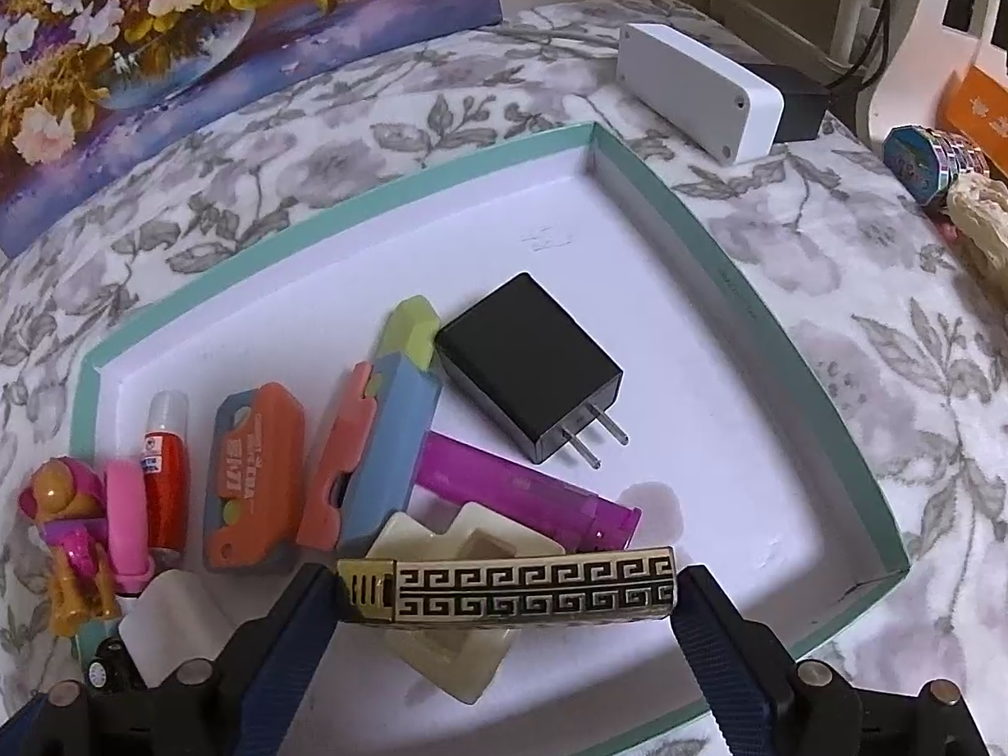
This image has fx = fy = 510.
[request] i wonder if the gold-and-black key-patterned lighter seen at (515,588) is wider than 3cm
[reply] No
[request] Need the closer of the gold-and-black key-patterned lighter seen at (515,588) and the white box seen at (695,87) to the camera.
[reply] gold-and-black key-patterned lighter
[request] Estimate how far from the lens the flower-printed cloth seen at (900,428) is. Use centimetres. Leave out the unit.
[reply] 16.1
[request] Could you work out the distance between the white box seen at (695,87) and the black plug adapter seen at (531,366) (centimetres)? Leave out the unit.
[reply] 19.9
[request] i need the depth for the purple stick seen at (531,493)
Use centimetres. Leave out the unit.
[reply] 15.8
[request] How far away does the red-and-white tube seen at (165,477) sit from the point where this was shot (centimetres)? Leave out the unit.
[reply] 17.6
